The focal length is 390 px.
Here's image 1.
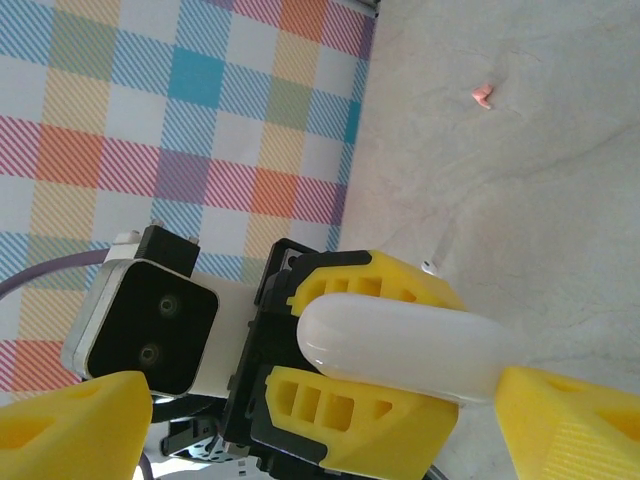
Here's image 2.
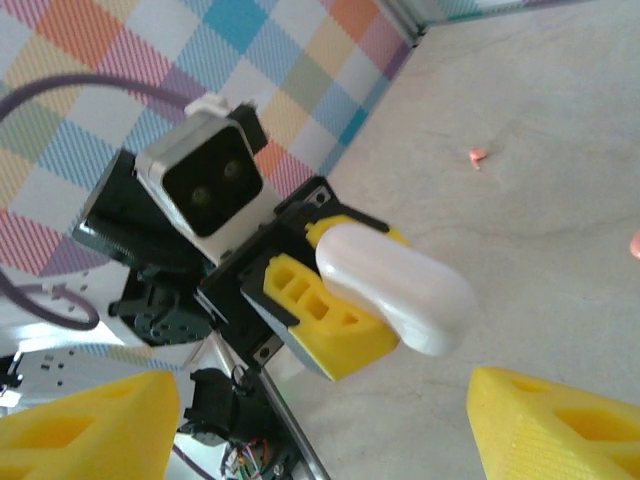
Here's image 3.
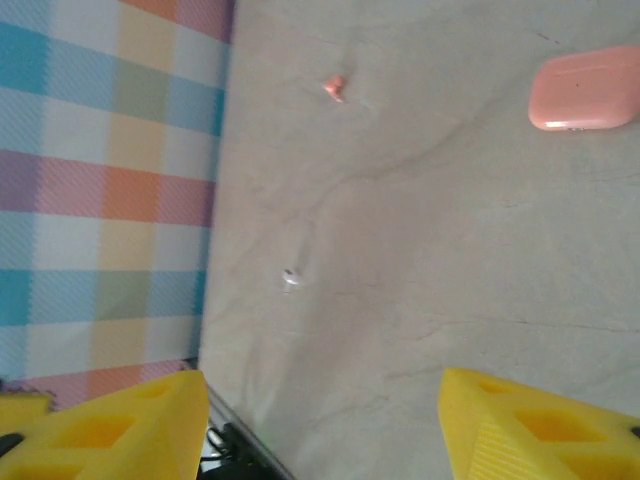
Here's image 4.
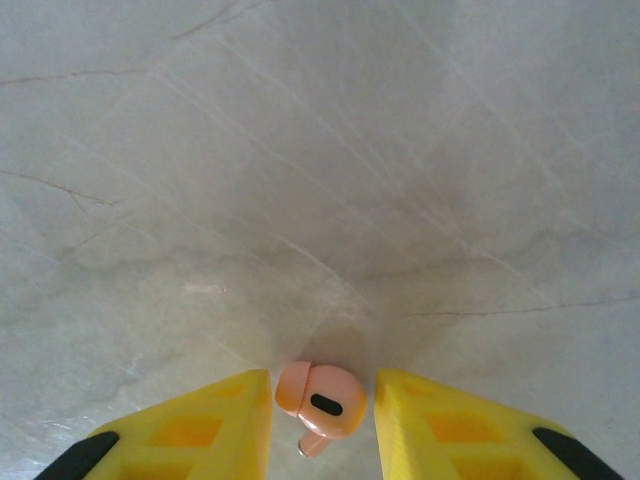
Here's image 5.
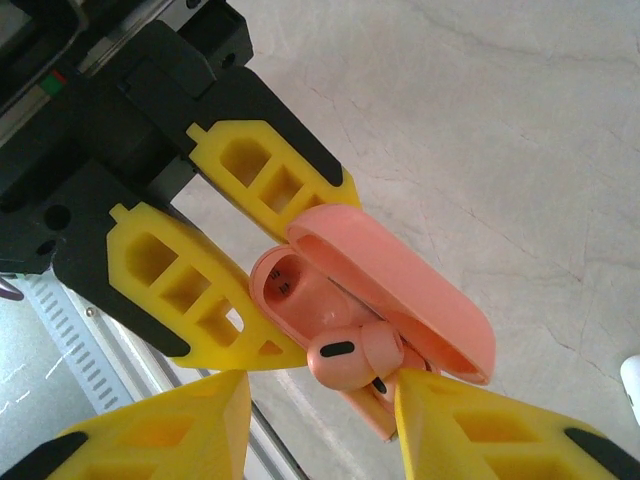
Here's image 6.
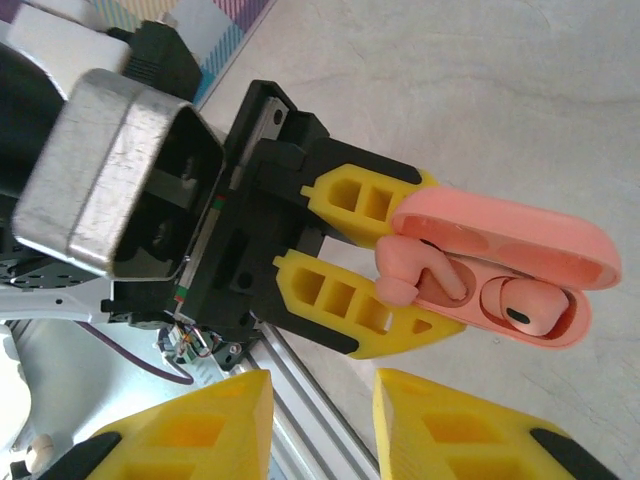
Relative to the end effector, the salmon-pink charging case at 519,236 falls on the right.
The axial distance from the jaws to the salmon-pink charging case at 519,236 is 0.022 meters.
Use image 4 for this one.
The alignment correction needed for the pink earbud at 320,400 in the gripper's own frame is 0.000 meters left and 0.003 meters down.
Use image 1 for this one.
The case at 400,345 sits 0.022 meters from the gripper's fingertips.
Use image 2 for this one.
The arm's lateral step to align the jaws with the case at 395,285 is 0.024 meters right.
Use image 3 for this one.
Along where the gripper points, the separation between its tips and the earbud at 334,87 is 0.386 meters.
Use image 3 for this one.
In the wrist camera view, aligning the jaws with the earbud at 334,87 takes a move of 0.017 meters right and 0.035 meters up.
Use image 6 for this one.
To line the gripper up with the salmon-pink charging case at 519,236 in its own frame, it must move 0.030 meters up.
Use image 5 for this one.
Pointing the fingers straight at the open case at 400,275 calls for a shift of 0.017 meters right and 0.028 meters up.
